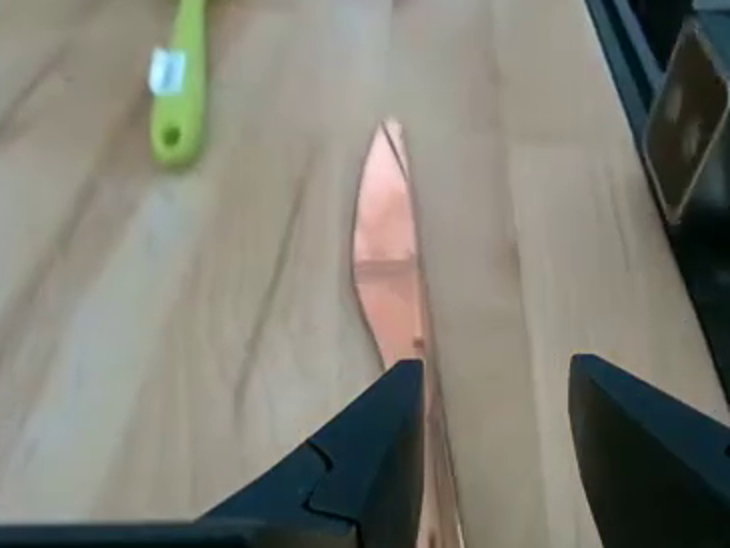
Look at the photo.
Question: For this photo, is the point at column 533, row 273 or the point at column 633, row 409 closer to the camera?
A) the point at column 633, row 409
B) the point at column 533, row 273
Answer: A) the point at column 633, row 409

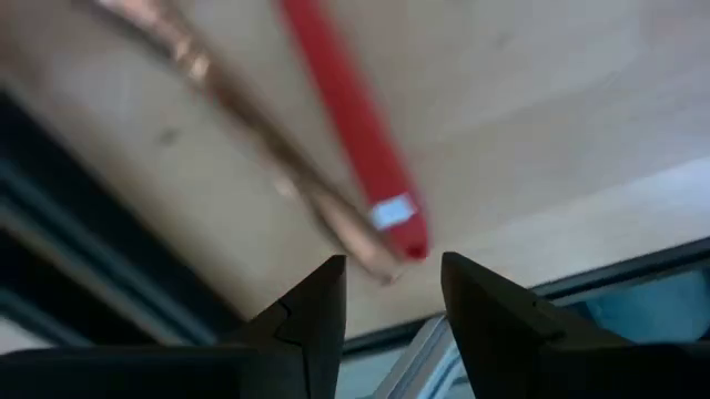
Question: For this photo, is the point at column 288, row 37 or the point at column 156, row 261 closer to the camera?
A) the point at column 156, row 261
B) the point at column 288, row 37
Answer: B) the point at column 288, row 37

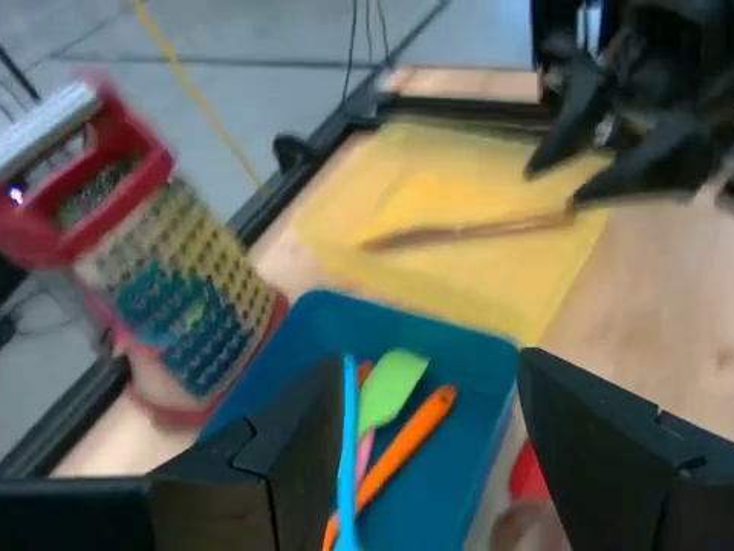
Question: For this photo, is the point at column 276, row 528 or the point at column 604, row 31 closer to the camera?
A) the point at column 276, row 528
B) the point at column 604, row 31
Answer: A) the point at column 276, row 528

